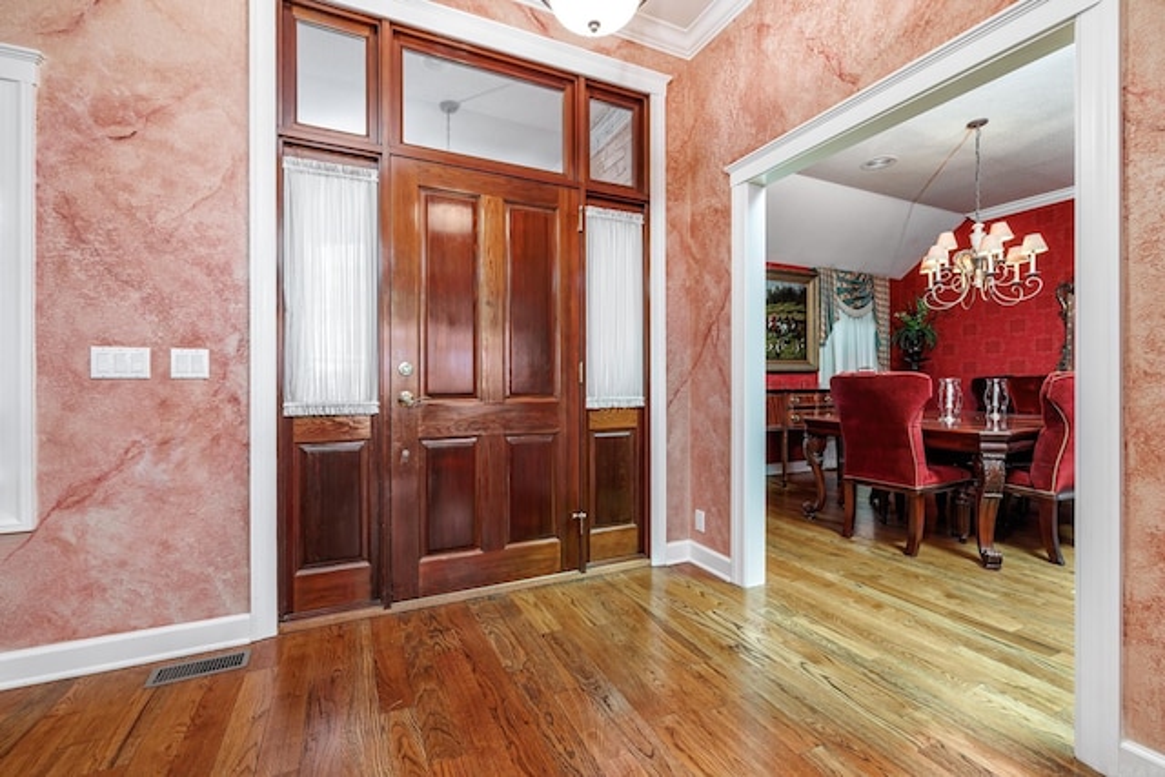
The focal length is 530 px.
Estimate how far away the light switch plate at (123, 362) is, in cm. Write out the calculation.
Opposite edges: (89, 362), (151, 362)
True size ≈ 22.8 cm
Size in pixels = 151 - 89 = 62 px
Depth = focal length * true size / size in pixels = 530 * 22.8 / 62 = 194.9 cm
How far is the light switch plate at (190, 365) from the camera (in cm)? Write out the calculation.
Opposite edges: (170, 363), (210, 363)
True size ≈ 15.6 cm
Size in pixels = 210 - 170 = 40 px
Depth = focal length * true size / size in pixels = 530 * 15.6 / 40 = 206.7 cm
